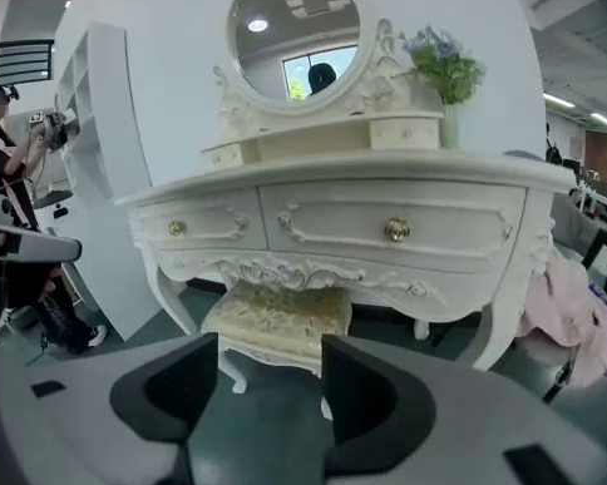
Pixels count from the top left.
Operator: please estimate depth for pixel 173,179
Robot: 81.8 cm
Operator: Checking: how far is pixel 152,287 from my camera right now?
Robot: 52.3 cm
Operator: what depth is pixel 166,318 at
Robot: 95.3 cm
Operator: Please tell me whether pixel 327,252 or pixel 359,85 is farther from the camera.
Robot: Pixel 359,85
Operator: Could you estimate how far pixel 151,198 is from the camera?
Robot: 32.4 cm
Operator: Checking: how far is pixel 173,179 from pixel 152,287?
Robot: 59.9 cm
Operator: the depth at pixel 315,255?
Robot: 31.4 cm
